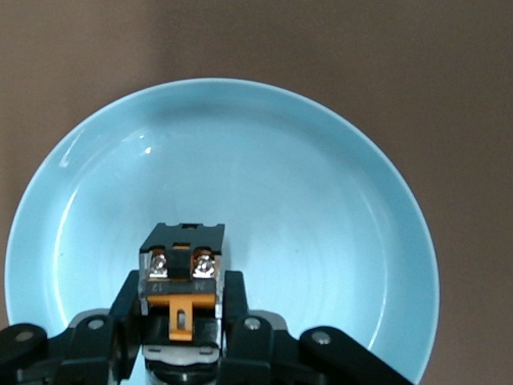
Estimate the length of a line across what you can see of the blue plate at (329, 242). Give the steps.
True size ≈ 17.2 cm
Opposite edges: (26, 191), (431, 245)
Size in pixels = √((431 − 26)² + (245 − 191)²) = 409 px
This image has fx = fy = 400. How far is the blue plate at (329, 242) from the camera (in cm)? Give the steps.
Depth = focal length × true size / size in pixels = 400 × 17.2 / 409 = 16.8 cm
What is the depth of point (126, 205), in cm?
18.4
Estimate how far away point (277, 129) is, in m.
0.172
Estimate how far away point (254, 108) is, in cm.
17.0
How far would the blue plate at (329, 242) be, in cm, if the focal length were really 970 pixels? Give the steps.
Depth = focal length × true size / size in pixels = 970 × 17.2 / 409 = 40.8 cm
